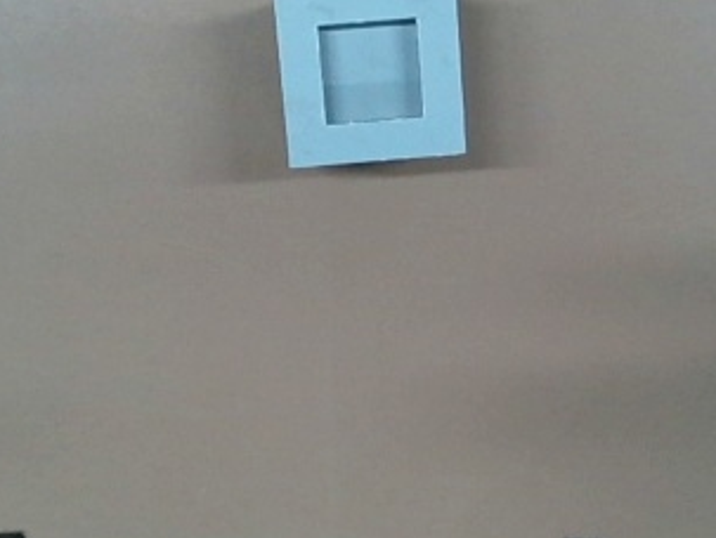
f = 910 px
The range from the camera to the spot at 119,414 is 57.3 cm.
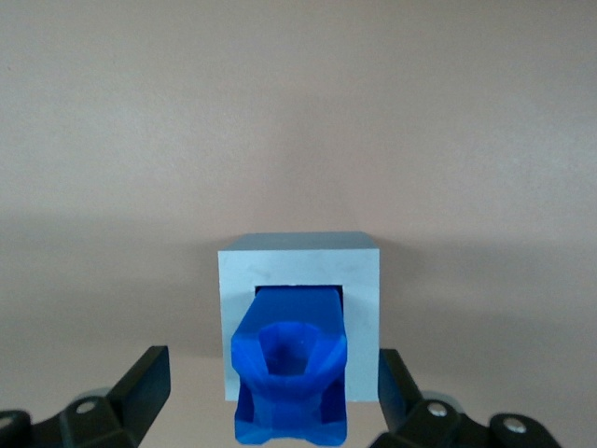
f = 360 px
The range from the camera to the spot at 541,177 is 26.4 cm.
